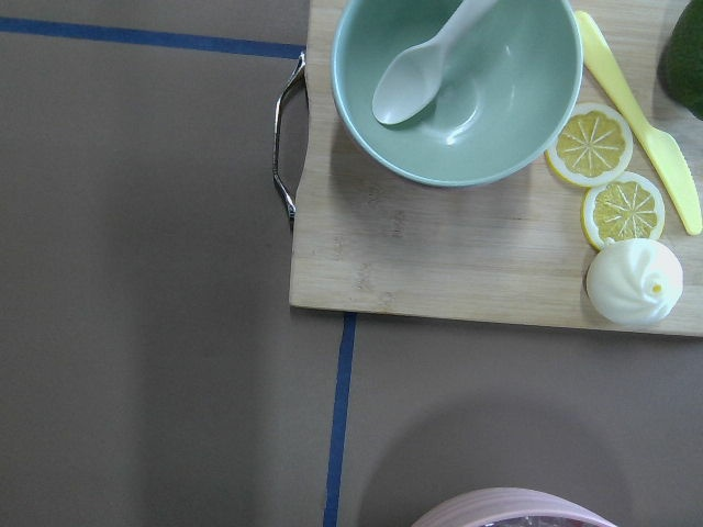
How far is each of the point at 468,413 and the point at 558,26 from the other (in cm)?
25.5

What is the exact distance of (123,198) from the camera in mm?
356

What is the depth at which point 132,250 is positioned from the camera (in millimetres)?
358

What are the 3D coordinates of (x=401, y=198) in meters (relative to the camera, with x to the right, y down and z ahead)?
(0.033, -0.044, 0.349)

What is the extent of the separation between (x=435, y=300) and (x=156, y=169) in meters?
0.216

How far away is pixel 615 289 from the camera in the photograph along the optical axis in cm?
32.6

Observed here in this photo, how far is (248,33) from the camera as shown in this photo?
0.354 m

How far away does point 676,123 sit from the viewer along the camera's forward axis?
0.353m

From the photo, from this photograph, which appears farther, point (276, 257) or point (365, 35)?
point (276, 257)

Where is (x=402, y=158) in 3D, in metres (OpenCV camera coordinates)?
(0.030, -0.062, 0.303)

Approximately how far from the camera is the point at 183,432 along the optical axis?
14.23 inches

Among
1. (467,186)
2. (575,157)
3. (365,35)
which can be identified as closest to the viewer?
(467,186)

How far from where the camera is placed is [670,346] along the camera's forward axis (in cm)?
36.4

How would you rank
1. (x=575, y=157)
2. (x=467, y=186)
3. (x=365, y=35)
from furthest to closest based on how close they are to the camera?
(x=575, y=157) → (x=365, y=35) → (x=467, y=186)

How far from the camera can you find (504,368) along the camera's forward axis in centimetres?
36.3

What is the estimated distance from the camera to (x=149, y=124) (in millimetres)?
355

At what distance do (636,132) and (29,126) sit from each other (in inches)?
16.65

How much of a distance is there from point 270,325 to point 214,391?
62mm

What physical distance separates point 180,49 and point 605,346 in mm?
366

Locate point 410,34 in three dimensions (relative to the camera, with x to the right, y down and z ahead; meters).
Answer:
(0.036, -0.142, 0.317)

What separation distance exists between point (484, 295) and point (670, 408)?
0.526 feet

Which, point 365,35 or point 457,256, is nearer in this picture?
point 365,35
